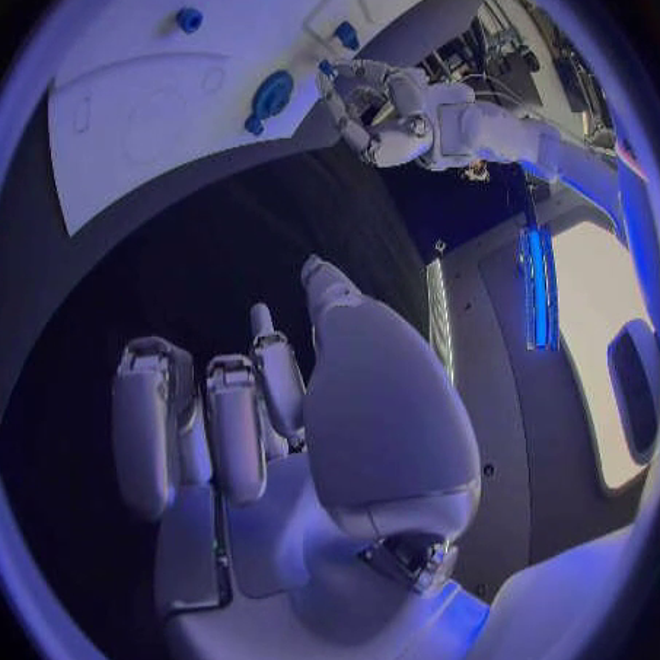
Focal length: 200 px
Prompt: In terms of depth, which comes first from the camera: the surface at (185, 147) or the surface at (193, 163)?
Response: the surface at (185, 147)

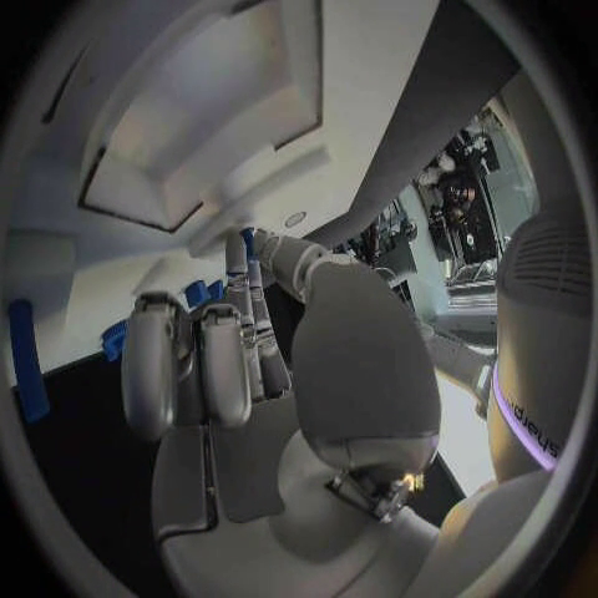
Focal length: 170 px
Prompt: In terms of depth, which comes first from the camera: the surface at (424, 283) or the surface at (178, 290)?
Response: the surface at (178, 290)

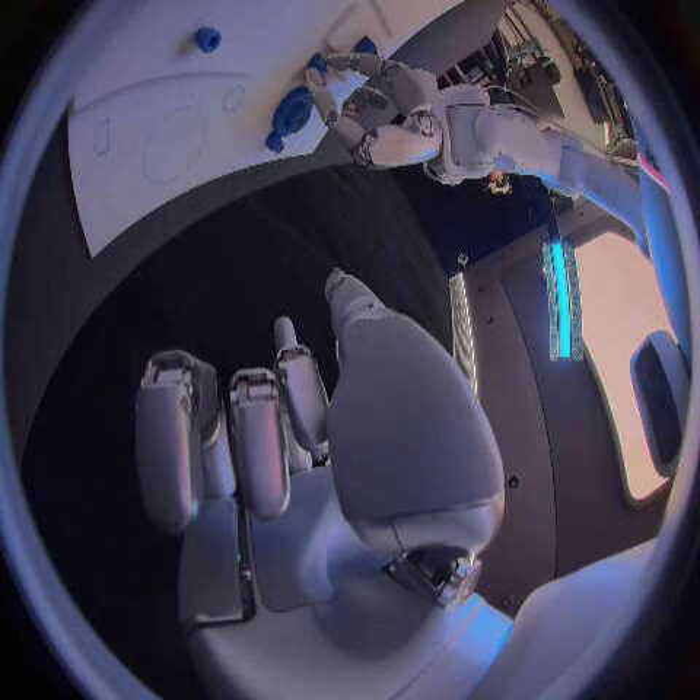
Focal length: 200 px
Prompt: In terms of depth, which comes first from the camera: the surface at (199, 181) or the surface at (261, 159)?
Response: the surface at (199, 181)

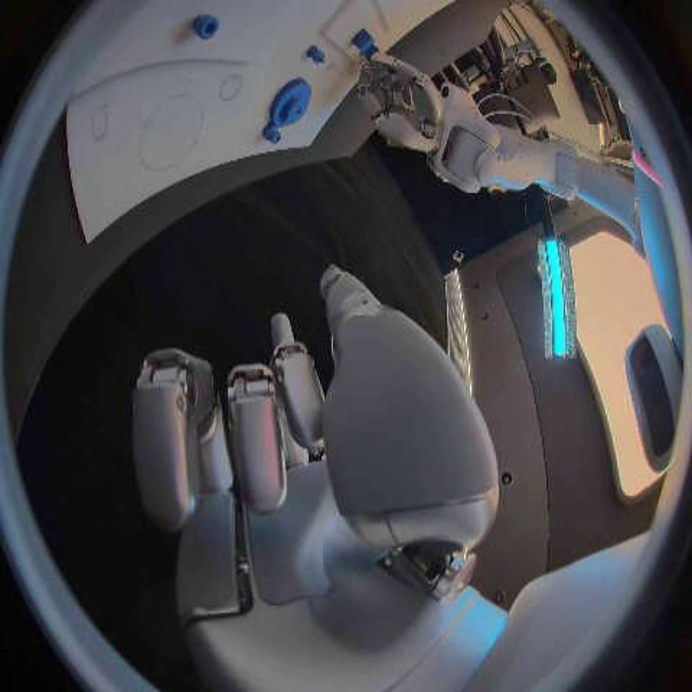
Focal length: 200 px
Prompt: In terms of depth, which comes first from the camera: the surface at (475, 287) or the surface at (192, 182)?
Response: the surface at (192, 182)

